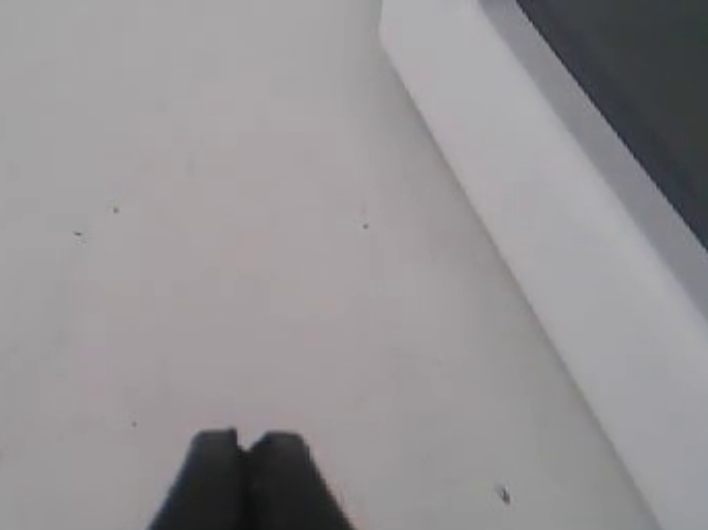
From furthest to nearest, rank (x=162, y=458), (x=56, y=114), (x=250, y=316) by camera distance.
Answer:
(x=56, y=114) → (x=250, y=316) → (x=162, y=458)

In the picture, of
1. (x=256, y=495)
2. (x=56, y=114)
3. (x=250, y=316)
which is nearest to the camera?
(x=256, y=495)

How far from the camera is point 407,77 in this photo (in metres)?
0.350

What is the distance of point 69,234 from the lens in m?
0.298

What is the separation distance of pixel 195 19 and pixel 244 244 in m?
0.128

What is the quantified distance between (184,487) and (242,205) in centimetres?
22.2

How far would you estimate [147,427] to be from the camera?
0.252m

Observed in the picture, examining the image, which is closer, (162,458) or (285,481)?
(285,481)

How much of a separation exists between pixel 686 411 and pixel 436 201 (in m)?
0.128

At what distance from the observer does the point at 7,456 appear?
0.240m

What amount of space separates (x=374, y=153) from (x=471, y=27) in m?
0.066

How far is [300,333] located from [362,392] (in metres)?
0.025

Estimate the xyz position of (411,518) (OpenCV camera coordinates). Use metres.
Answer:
(0.013, 0.060, 0.245)

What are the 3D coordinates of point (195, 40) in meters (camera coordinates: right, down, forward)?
(-0.060, -0.086, 0.381)

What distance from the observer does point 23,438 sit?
9.64 inches

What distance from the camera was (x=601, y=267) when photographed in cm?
24.2

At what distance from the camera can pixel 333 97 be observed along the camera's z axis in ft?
1.196

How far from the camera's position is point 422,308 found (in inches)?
11.63

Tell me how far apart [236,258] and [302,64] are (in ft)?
0.352

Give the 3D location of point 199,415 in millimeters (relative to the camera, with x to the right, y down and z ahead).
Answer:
(-39, 38, 257)

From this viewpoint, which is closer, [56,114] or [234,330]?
[234,330]

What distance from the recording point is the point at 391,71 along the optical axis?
1.246 feet

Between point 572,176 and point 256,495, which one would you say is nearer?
point 256,495
